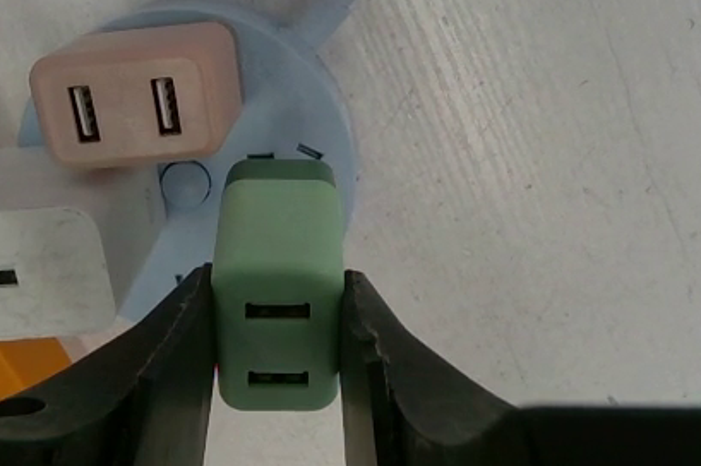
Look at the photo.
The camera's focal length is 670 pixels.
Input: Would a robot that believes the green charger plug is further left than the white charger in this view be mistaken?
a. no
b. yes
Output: b
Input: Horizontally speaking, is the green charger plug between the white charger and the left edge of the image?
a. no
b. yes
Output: a
